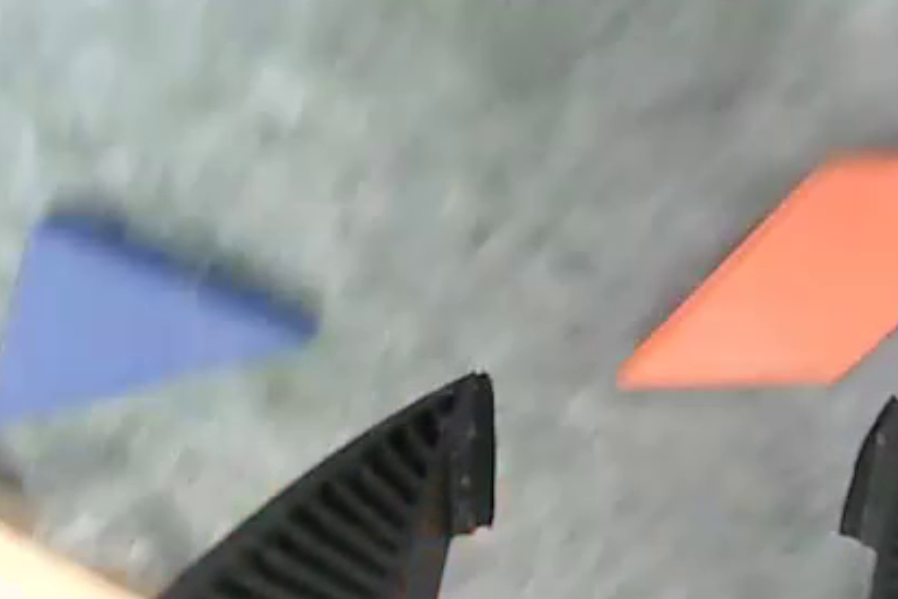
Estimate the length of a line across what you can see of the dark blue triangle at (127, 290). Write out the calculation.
Actual size: about 3.1 cm
Opposite edges: (106, 211), (153, 384)
Apparent size = sqrt((153 - 106)^2 + (384 - 211)^2) = 179 px
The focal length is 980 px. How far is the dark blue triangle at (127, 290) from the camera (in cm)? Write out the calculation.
Distance from the camera = focal length * actual size / apparent size = 980 * 3.1 / 179 = 17.0 cm
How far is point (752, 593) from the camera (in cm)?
17.8
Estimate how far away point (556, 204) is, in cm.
16.3
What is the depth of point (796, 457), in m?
0.170
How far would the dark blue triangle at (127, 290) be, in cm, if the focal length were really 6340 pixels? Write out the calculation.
Distance from the camera = focal length * actual size / apparent size = 6340 * 3.1 / 179 = 109.8 cm
